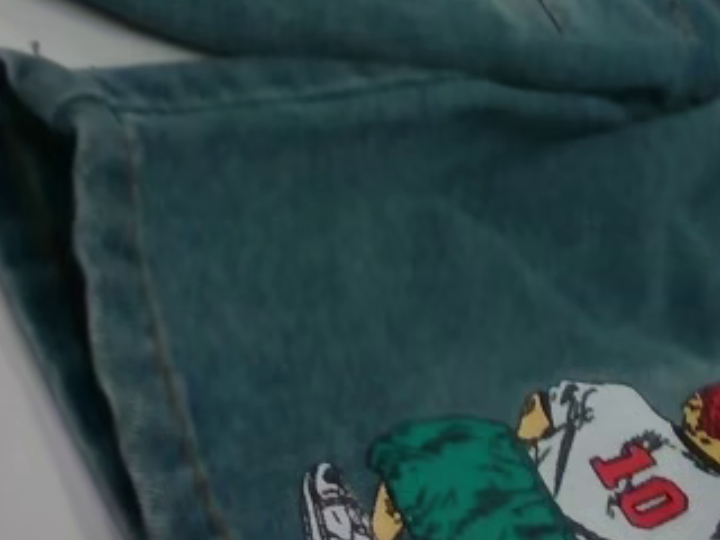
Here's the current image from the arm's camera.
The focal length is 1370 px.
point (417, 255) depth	325 millimeters
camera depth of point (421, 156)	346 millimeters
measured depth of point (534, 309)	348 millimeters
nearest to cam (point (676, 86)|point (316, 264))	point (316, 264)
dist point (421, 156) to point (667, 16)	260 millimeters
